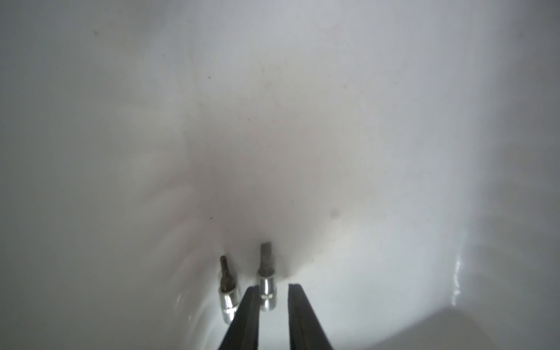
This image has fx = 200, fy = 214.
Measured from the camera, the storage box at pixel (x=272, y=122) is 0.09 m away.
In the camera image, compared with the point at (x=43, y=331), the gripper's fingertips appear higher.
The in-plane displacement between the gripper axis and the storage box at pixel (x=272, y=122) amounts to 0.00 m to the left and 0.07 m up.
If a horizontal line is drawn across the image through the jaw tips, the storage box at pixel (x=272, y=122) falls above it.
